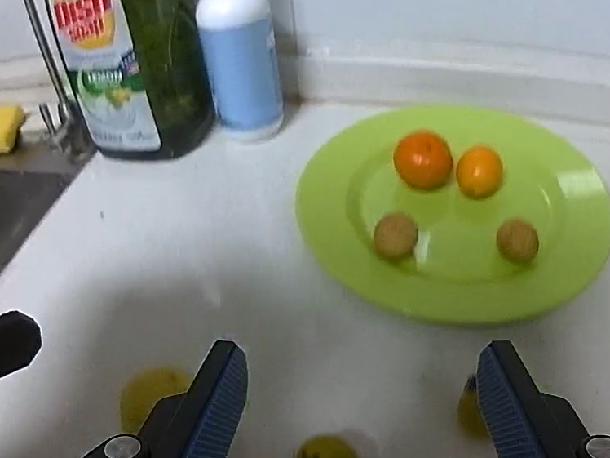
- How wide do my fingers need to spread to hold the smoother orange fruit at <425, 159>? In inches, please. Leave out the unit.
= 1.6
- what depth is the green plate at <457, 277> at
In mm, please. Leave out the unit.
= 299
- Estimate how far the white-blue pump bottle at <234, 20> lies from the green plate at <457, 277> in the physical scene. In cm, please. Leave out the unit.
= 24.2
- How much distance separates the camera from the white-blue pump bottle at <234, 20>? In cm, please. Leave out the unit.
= 34.8
